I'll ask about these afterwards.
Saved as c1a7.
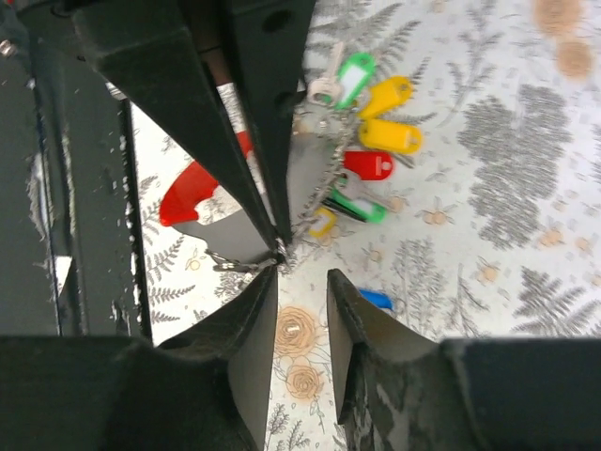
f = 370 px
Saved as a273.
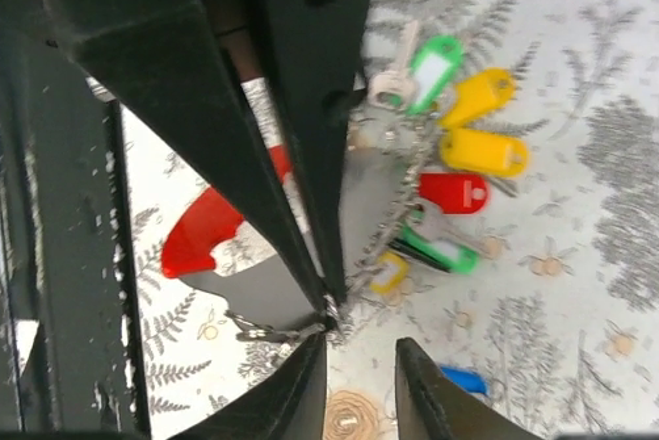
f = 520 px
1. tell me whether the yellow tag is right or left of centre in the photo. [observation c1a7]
right
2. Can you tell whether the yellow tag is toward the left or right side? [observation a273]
right
